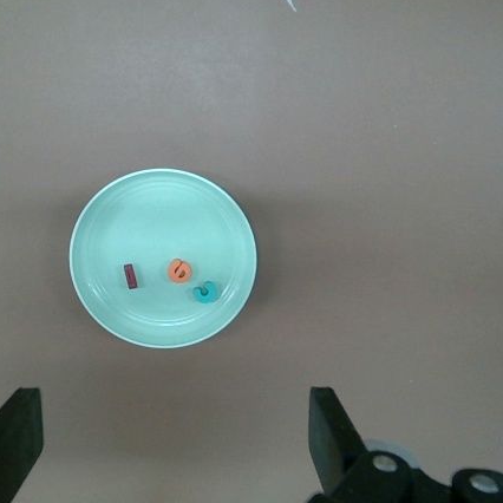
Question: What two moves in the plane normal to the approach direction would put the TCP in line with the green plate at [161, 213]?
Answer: Left 38 mm, up 46 mm.

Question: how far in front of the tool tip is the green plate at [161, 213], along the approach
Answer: Approx. 336 mm.

